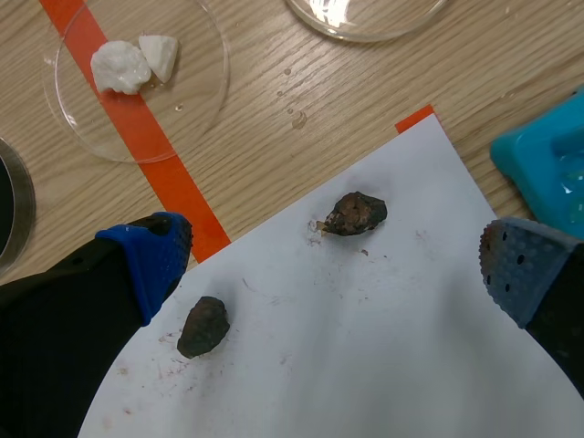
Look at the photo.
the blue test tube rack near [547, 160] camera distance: 0.151 m.
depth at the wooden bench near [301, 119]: 0.173 m.
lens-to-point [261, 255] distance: 0.176 m.
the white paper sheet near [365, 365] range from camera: 0.174 m.
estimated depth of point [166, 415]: 0.181 m.
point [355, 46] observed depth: 0.171 m.
